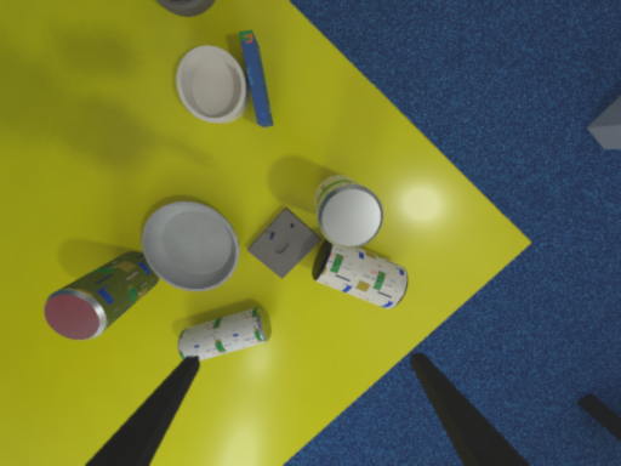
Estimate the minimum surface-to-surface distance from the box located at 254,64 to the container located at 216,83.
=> Roughly 0.6 cm
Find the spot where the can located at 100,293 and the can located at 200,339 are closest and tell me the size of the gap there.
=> Roughly 7.9 cm
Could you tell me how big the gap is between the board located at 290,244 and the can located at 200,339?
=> Roughly 5.8 cm
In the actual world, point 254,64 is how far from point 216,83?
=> Roughly 6.8 cm
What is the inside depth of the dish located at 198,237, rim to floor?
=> Roughly 2.1 cm
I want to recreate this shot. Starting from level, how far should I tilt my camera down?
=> Roughly 73 deg
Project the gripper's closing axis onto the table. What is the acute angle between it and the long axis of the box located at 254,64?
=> Roughly 81 deg
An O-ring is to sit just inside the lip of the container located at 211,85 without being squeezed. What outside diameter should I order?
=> Roughly 6.9 cm
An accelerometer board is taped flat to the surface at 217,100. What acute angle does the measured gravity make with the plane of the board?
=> Roughly 90 deg
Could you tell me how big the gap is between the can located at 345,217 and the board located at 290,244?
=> Roughly 2.6 cm
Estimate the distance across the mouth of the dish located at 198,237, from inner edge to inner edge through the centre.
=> Roughly 12.6 cm
